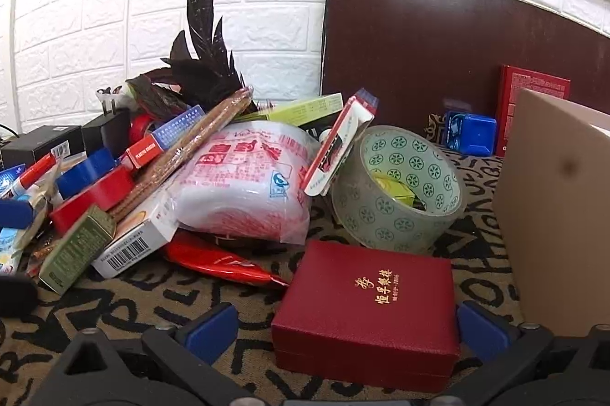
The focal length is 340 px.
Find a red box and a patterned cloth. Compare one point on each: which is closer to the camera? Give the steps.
Red box: at (363, 315), depth ≈ 13.5 cm
Patterned cloth: at (155, 289), depth ≈ 17.7 cm
Compare the depths: 13.5 < 17.7
Answer: red box
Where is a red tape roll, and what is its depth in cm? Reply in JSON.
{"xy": [110, 190], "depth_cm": 19.1}
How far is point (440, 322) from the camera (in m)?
0.13
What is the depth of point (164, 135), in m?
0.24
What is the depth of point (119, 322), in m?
0.15
